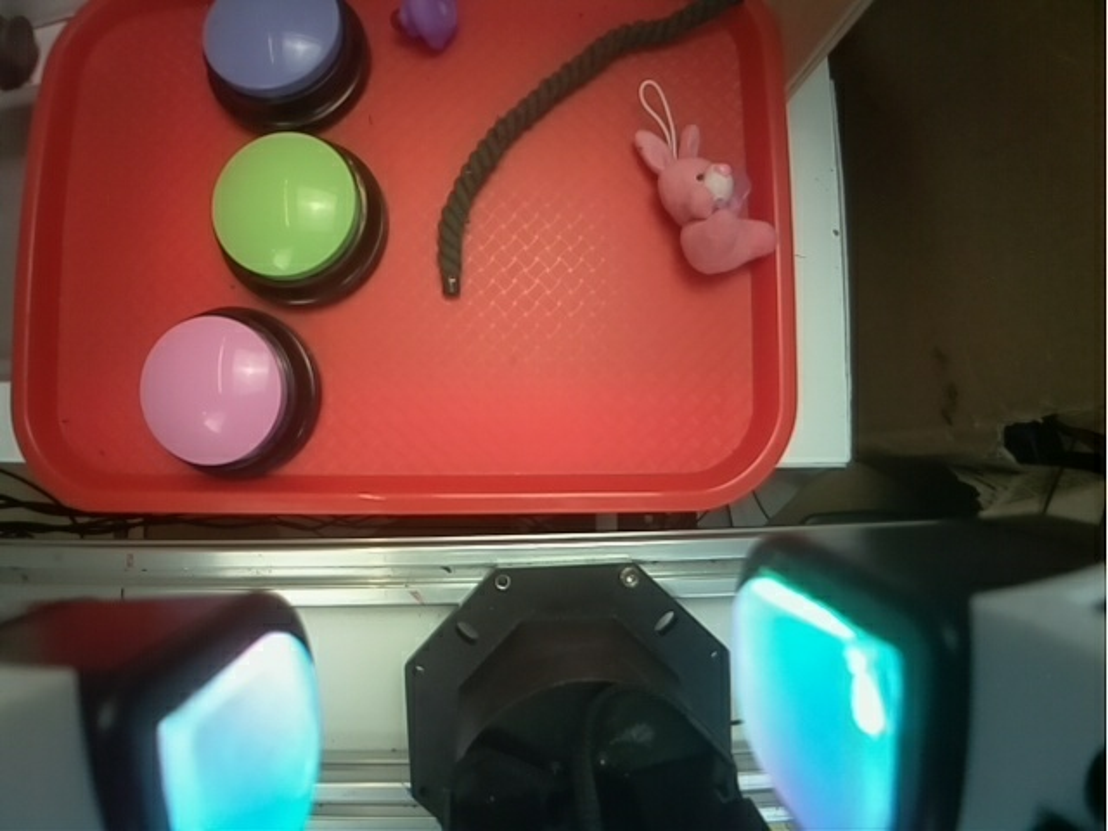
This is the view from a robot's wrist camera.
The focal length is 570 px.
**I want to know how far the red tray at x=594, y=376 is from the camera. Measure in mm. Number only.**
301

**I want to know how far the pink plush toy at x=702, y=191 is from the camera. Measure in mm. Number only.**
274

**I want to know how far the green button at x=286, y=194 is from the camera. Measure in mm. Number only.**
264

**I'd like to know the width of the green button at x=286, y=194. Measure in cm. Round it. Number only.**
7

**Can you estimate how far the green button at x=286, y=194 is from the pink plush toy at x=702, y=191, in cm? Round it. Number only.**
20

